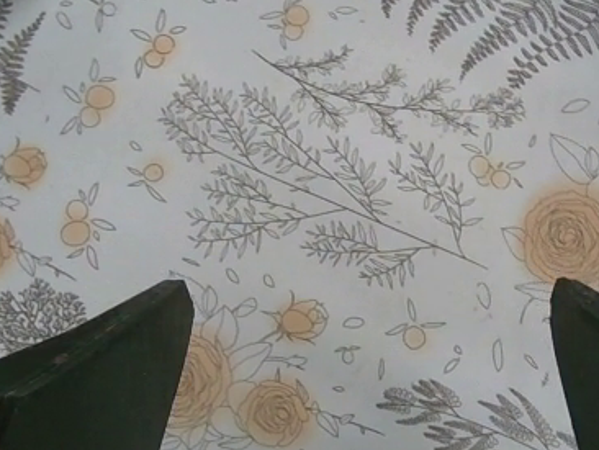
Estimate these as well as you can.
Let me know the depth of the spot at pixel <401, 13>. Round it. 11 inches
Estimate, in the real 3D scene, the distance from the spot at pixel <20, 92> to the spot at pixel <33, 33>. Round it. 1 inch
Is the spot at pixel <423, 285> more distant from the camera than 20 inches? no
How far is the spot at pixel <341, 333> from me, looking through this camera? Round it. 10 inches
